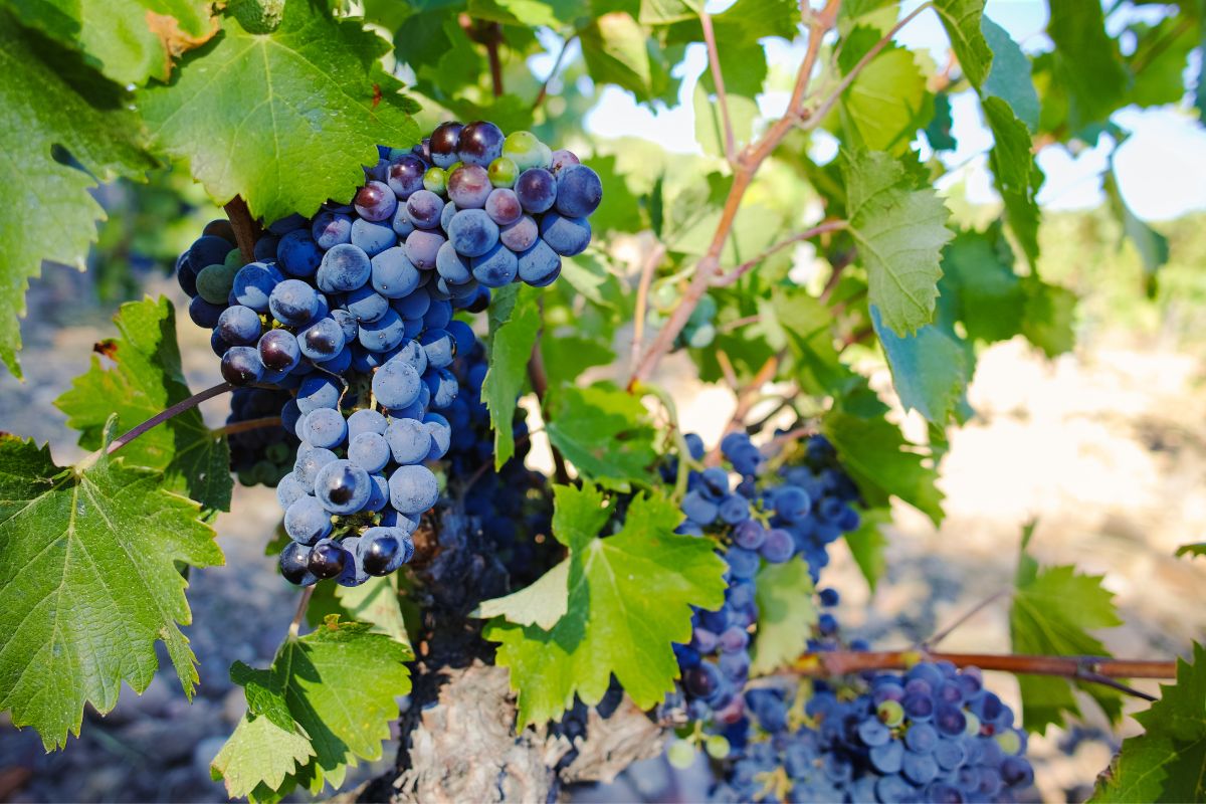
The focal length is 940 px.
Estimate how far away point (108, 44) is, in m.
0.223
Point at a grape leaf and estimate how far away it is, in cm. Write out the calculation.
Location: (611, 606)
Endpoints: (527, 723), (679, 513)
Apparent size = √((679 − 527)² + (723 − 513)²) = 259 px
Real size ≈ 9.1 cm
Distance from the camera = focal length × real size / apparent size = 940 × 9.1 / 259 = 33.0 cm
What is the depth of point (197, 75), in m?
0.238
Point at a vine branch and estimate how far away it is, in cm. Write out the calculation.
Location: (719, 85)
Endpoints: (700, 7), (735, 164)
Apparent size = √((735 − 700)² + (164 − 7)²) = 161 px
Real size ≈ 6.0 cm
Distance from the camera = focal length × real size / apparent size = 940 × 6.0 / 161 = 35.0 cm
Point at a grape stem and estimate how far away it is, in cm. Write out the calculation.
Location: (990, 660)
Endpoints: (798, 660), (1175, 671)
Apparent size = √((1175 − 798)² + (671 − 660)²) = 377 px
Real size ≈ 15.9 cm
Distance from the camera = focal length × real size / apparent size = 940 × 15.9 / 377 = 39.6 cm
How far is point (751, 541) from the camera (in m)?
0.366
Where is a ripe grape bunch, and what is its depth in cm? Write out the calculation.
Location: (382, 328)
Endpoints: (281, 570), (494, 126)
Apparent size = √((494 − 281)² + (570 − 126)²) = 492 px
Real size ≈ 13.3 cm
Distance from the camera = focal length × real size / apparent size = 940 × 13.3 / 492 = 25.4 cm
